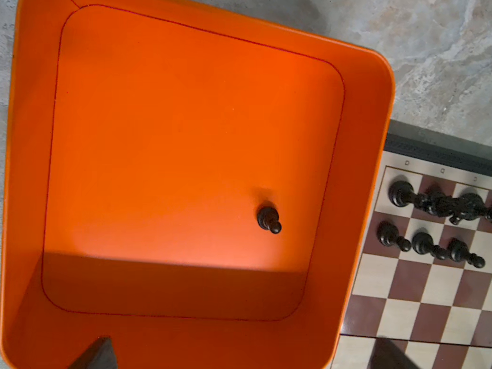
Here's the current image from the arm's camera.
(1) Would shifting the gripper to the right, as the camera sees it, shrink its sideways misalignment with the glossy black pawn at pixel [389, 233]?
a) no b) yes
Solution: b
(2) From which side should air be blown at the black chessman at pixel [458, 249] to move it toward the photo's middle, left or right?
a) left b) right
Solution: b
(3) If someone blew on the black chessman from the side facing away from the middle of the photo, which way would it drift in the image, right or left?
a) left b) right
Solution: a
